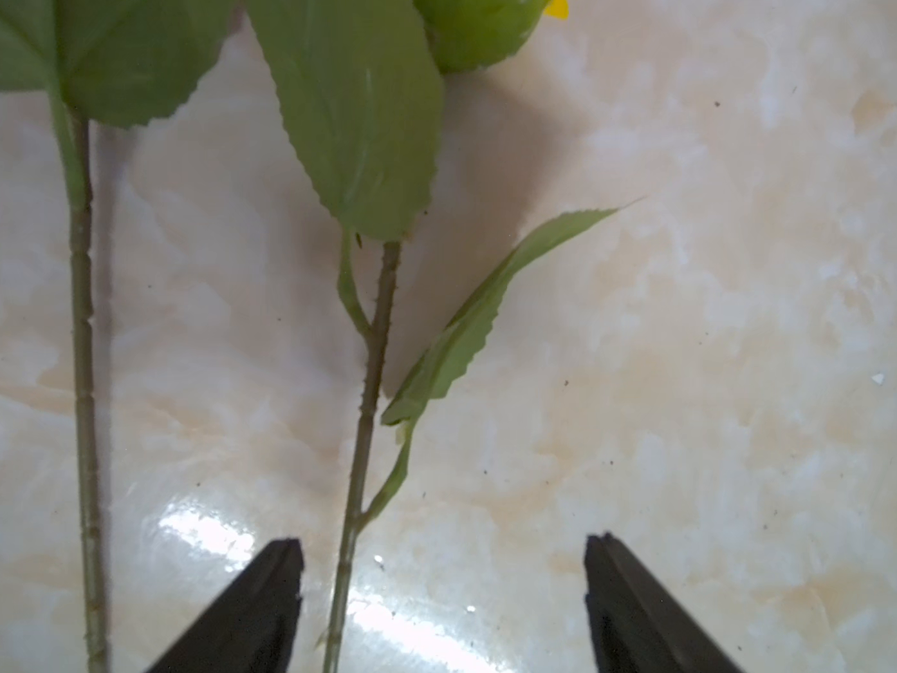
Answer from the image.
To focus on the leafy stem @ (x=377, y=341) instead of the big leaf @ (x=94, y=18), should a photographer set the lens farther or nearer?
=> farther
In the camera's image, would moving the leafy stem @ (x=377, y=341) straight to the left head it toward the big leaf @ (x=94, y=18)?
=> yes
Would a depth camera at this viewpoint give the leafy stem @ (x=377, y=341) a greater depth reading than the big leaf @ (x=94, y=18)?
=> yes
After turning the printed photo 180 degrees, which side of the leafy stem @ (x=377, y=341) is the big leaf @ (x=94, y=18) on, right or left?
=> right
